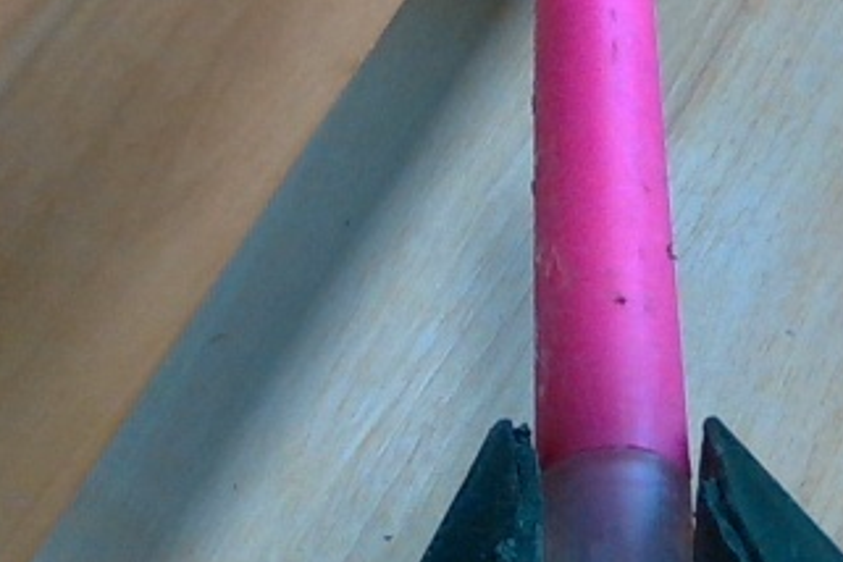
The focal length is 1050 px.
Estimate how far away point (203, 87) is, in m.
0.15
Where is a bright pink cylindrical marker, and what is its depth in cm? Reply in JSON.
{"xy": [610, 342], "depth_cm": 10.7}
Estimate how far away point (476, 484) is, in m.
0.09
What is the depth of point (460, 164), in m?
0.30
